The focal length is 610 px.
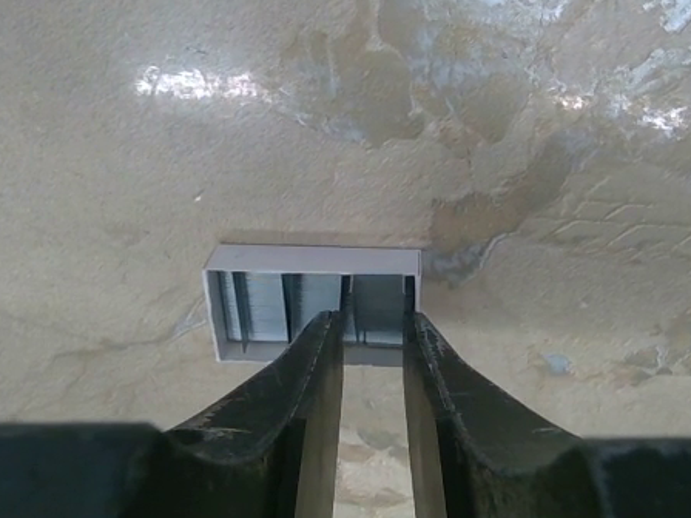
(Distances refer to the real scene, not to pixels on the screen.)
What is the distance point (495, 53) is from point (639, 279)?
0.237 feet

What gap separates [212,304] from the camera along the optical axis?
155 mm

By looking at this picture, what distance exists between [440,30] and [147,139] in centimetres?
7.4

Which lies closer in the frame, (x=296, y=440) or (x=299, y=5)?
(x=296, y=440)

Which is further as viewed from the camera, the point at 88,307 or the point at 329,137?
the point at 88,307

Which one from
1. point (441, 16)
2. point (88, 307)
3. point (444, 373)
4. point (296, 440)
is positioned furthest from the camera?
point (88, 307)

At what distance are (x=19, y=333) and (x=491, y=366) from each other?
5.50 inches

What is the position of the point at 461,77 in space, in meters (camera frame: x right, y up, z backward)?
(0.026, 0.041, -0.134)

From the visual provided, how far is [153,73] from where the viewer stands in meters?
0.141

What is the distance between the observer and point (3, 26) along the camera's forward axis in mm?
138

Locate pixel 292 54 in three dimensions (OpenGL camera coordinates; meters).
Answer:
(-0.012, 0.046, -0.135)

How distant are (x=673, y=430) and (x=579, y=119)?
108 mm

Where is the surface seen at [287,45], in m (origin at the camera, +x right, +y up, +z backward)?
(-0.013, 0.047, -0.135)

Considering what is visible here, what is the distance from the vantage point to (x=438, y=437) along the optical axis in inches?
3.00

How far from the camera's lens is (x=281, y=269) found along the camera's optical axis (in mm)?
154

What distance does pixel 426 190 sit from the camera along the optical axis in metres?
0.149

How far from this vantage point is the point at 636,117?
0.135 m

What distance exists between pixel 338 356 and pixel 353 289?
0.110ft

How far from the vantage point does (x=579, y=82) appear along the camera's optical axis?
13.2 cm

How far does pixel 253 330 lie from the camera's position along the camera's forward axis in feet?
0.528

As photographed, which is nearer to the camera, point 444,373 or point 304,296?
point 444,373

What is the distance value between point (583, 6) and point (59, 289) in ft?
0.502

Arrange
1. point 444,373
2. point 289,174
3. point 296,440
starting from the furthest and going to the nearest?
1. point 289,174
2. point 444,373
3. point 296,440
